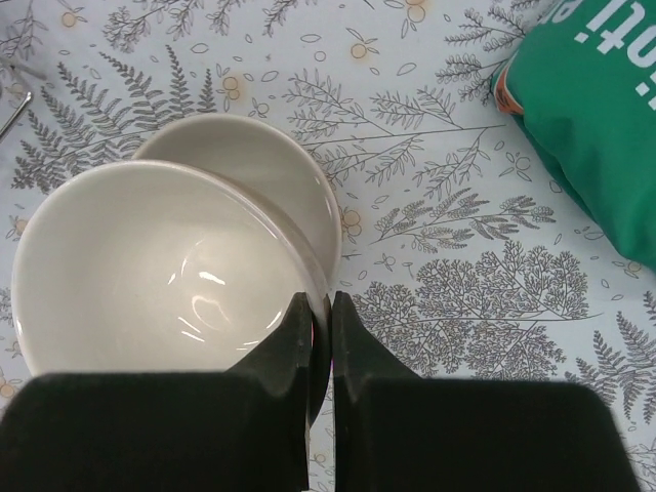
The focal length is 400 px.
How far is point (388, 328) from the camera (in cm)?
26.6
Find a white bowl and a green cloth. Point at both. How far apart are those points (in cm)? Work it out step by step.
White bowl: at (242, 149), depth ≈ 21.8 cm
Green cloth: at (577, 84), depth ≈ 16.7 cm
Offset across the image ≈ 15.2 cm
Depth offset = 21.8 − 16.7 = 5.1 cm
Straight-line distance = √(offset across the image² + depth offset²) = √(15.2² + 5.1²) = 16.0 cm
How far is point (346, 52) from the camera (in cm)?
23.1
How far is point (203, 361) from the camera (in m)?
0.178
